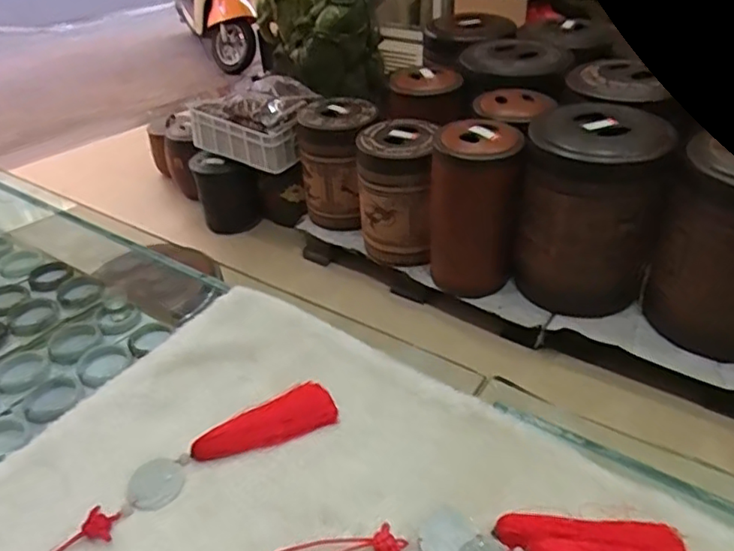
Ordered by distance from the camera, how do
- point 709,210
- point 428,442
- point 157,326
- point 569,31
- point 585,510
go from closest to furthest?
point 585,510
point 428,442
point 157,326
point 709,210
point 569,31

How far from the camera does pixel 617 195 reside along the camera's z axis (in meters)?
1.597

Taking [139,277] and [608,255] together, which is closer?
[139,277]

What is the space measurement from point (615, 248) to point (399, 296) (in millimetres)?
753

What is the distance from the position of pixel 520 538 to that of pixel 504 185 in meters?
1.322

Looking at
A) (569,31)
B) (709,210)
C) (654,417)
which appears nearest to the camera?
(709,210)

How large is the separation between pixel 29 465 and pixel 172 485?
0.144 m

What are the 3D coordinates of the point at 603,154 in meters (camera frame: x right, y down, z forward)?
(0.627, -0.322, 1.579)

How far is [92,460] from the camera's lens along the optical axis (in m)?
0.556

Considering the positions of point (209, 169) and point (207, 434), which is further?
point (209, 169)

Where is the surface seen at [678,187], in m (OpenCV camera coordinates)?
(0.823, -0.233, 1.569)

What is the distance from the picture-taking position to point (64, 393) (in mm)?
775

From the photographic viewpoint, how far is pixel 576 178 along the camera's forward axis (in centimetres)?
158.7

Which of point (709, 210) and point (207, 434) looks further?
point (709, 210)

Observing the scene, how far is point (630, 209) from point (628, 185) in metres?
0.070

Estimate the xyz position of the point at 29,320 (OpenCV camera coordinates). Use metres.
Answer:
(-0.508, 0.067, 0.895)

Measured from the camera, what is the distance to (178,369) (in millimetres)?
641

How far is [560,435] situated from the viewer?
563 mm

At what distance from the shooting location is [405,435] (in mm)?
561

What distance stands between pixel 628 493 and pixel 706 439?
4.353ft

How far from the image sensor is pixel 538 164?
5.287ft

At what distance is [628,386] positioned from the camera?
170.4 cm

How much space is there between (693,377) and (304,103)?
1561 mm
